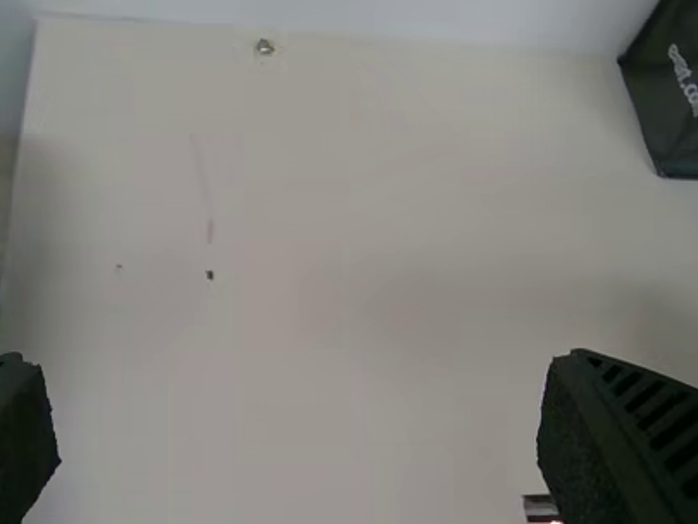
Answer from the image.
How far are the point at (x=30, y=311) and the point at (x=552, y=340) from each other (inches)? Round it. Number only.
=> 13
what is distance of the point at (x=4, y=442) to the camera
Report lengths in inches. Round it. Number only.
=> 4
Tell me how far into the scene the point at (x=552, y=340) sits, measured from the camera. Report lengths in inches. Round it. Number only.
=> 18
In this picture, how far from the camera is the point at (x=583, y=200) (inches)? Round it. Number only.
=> 21
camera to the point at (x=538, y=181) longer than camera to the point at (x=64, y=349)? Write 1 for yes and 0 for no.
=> 1
